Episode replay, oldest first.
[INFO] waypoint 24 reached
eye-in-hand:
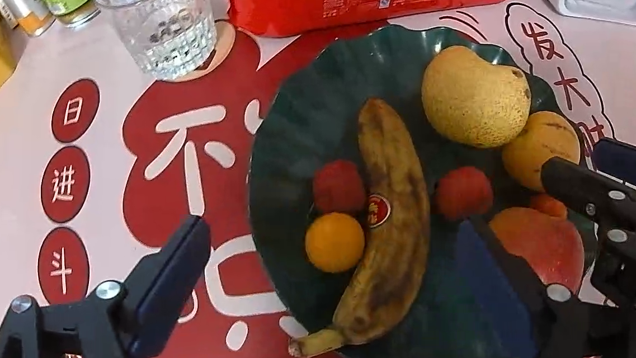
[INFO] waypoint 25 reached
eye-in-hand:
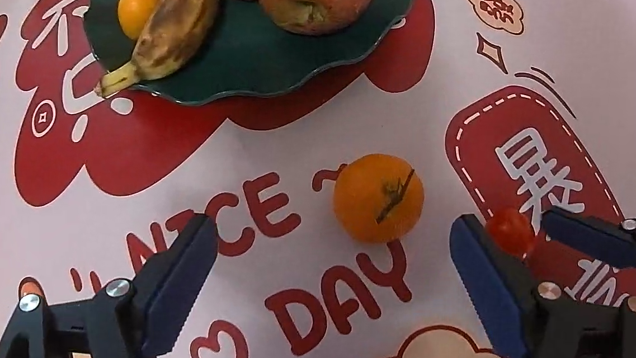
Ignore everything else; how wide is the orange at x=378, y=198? ~3.9 cm.
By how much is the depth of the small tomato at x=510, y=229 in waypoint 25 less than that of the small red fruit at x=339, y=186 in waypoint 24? 4.2 cm.
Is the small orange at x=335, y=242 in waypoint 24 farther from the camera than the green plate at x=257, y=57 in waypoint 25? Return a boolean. False
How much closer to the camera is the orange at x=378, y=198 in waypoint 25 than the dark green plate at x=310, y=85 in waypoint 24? 9.4 cm.
